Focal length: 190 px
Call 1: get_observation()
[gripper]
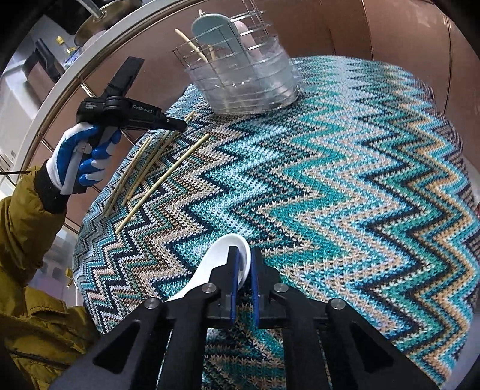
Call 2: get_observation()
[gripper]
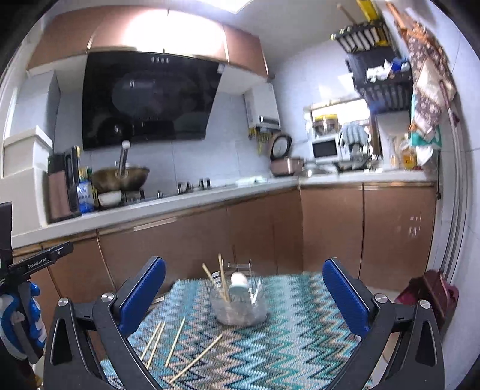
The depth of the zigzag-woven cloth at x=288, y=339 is 34 centimetres.
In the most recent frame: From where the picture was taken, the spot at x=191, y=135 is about 124 centimetres away.
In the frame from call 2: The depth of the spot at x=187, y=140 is 129 centimetres.
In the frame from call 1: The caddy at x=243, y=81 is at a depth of 19 centimetres.
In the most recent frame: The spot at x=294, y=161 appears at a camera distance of 157 centimetres.
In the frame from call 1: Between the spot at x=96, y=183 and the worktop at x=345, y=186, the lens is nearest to the worktop at x=345, y=186.
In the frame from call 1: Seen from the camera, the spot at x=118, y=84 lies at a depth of 16 centimetres.
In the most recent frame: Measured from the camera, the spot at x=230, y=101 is 153 centimetres away.
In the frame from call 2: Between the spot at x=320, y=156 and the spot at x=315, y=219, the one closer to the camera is the spot at x=315, y=219.
